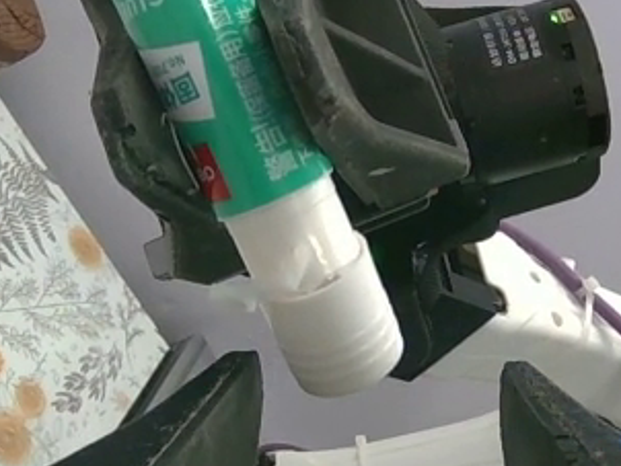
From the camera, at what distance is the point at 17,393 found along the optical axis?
0.58 metres

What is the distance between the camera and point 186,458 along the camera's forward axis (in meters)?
0.10

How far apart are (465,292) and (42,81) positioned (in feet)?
1.78

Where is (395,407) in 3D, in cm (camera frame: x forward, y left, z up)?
(83.1, -9.0, -18.3)

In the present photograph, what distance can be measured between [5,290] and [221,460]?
541mm

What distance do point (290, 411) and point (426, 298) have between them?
571 mm

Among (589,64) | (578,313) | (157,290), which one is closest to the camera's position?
(589,64)

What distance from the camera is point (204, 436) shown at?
4.15 inches

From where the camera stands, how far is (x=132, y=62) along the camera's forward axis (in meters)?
0.12

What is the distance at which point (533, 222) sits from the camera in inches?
28.22

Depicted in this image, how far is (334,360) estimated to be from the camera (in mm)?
124

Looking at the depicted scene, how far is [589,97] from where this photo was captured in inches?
9.81

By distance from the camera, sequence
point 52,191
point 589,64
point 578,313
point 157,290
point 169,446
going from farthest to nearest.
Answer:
point 157,290 → point 52,191 → point 578,313 → point 589,64 → point 169,446

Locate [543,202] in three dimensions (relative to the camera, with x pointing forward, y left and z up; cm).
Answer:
(29.7, -8.8, 1.2)

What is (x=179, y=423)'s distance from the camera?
0.11 meters

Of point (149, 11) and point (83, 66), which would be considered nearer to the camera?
point (149, 11)

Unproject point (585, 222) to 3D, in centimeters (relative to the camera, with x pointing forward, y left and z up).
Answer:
(71.0, -24.8, 0.9)

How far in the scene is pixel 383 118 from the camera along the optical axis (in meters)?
0.17

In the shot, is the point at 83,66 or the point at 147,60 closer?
the point at 147,60

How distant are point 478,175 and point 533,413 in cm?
16.2

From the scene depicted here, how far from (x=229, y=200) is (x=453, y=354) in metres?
0.24

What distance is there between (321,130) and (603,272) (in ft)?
2.20

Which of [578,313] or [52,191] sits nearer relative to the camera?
[578,313]
